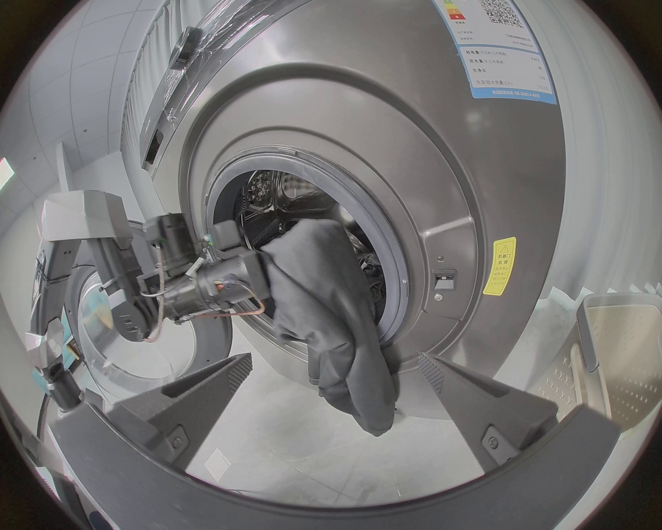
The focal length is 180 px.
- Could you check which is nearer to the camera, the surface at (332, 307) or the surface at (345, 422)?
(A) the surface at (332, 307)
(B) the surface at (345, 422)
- (A)
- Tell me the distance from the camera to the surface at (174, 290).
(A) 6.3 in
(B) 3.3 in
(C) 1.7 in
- (A)
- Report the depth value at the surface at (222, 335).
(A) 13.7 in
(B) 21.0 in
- (A)
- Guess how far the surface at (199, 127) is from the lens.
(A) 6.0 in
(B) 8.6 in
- (A)
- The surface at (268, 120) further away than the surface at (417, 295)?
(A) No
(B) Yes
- (A)
